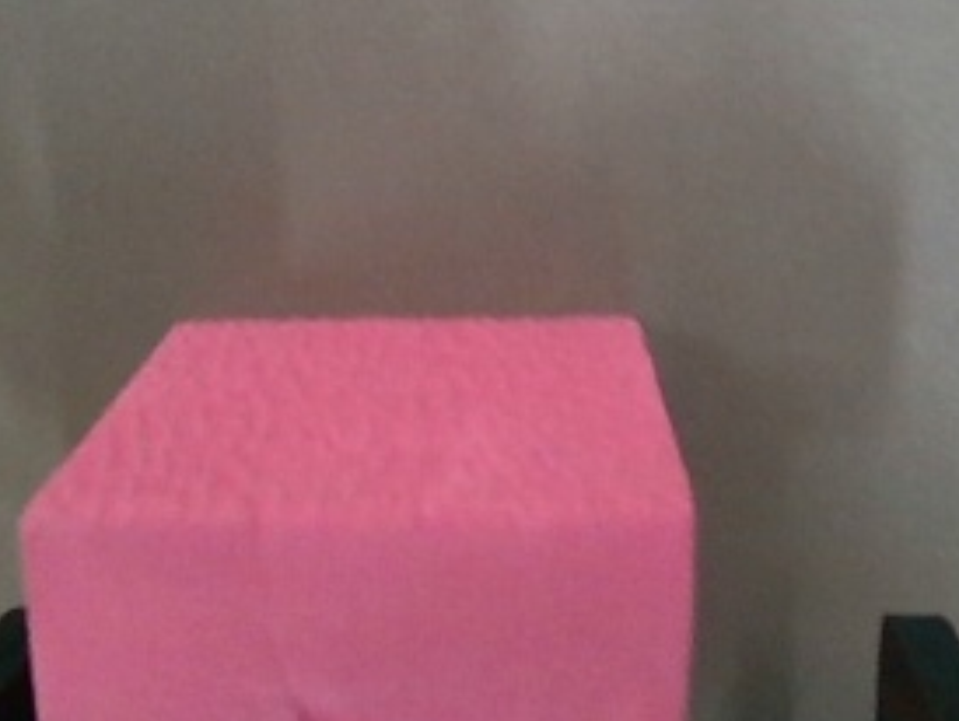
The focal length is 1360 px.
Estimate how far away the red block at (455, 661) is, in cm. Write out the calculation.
Physical span ≈ 5.7 cm
Edges: (36, 661), (687, 661)
Apparent span = 687 − 36 = 651 px
Depth = focal length × physical span ÷ apparent span = 1360 × 5.7 ÷ 651 = 11.9 cm
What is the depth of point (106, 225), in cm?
17.3
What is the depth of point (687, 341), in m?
0.178
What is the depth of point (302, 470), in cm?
12.7
